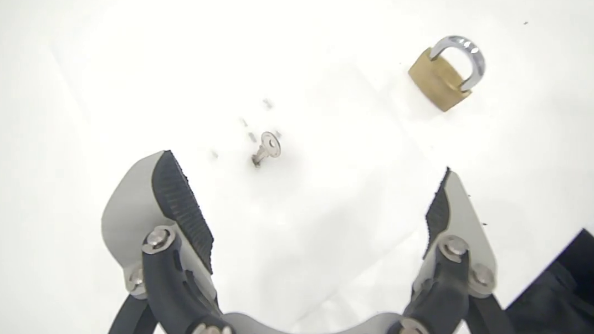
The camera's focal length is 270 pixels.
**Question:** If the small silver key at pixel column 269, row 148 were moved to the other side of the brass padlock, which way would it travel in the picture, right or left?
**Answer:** right

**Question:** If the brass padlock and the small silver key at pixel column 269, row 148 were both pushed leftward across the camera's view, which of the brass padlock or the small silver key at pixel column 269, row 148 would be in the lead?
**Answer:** the small silver key

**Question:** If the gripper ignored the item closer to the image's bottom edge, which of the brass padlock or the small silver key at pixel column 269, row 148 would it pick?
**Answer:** the brass padlock

